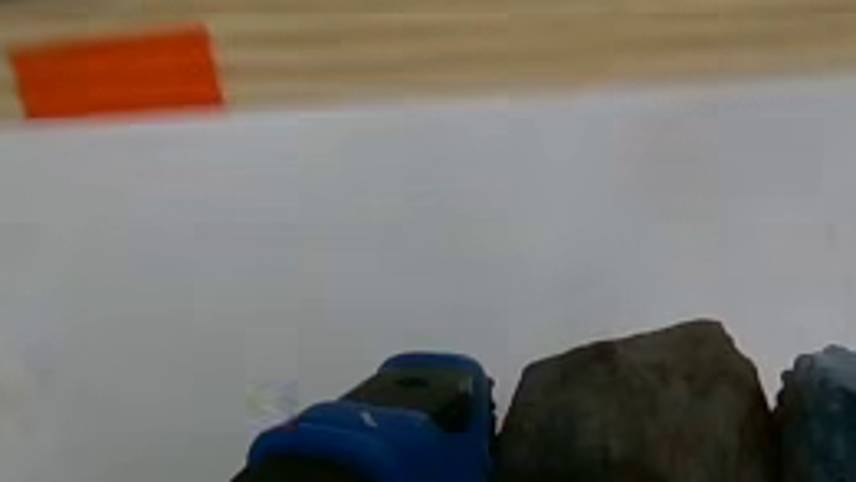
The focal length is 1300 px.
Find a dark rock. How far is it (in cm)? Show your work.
Location: (634, 454)
Opposite edges: (496, 457), (775, 457)
Span in the image = 775 − 496 = 279 px
Physical span ≈ 2.9 cm
Depth = focal length × physical span ÷ span in the image = 1300 × 2.9 ÷ 279 = 13.5 cm
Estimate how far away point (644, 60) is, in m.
0.13
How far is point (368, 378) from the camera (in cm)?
13.6
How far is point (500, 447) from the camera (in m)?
0.14
